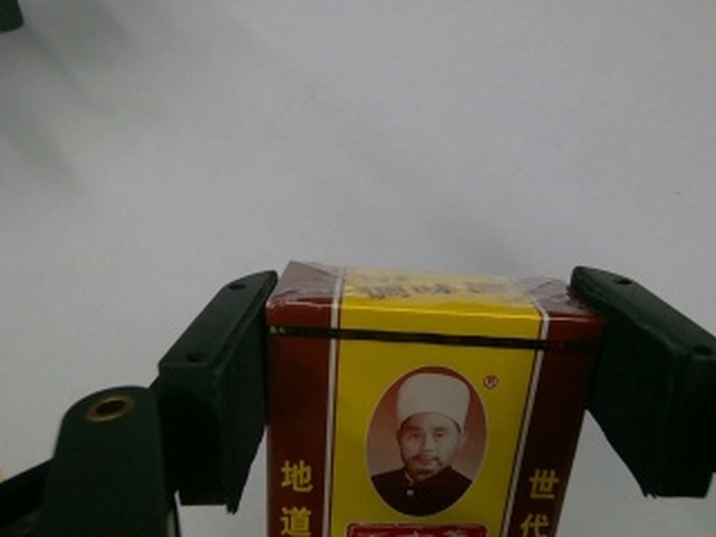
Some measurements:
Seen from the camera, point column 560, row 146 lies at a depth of 20 centimeters.
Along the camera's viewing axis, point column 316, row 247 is 19 centimeters out.
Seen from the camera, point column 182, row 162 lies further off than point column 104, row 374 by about 3 centimeters.
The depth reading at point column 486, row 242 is 19 centimeters.
